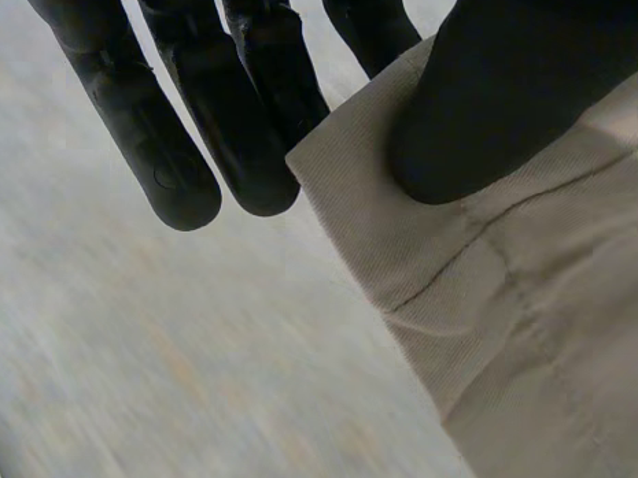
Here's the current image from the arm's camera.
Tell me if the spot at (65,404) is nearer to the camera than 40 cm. No.
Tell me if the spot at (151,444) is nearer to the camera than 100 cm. Yes.
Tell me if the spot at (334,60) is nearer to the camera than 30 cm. No.
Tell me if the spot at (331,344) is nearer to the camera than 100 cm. Yes.
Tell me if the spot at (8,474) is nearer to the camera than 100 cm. Yes.
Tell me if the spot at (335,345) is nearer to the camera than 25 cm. No.
